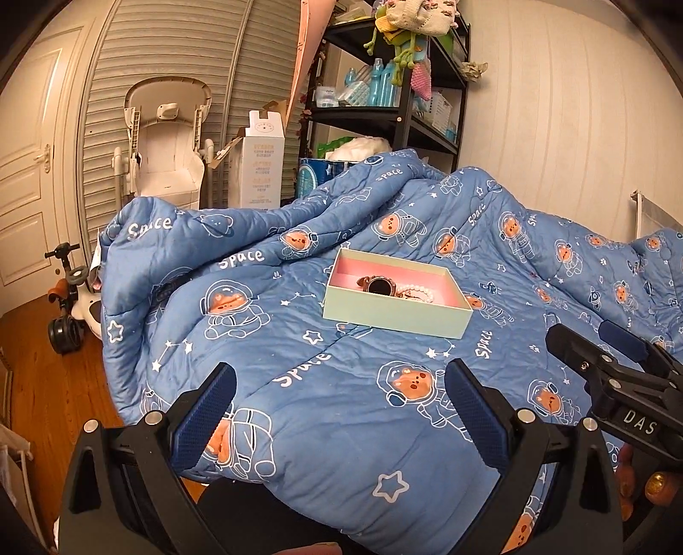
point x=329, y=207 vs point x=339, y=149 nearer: point x=329, y=207
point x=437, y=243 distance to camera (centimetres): 54.9
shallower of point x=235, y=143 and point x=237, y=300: point x=237, y=300
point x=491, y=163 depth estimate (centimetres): 121.6
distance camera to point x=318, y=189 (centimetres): 60.9
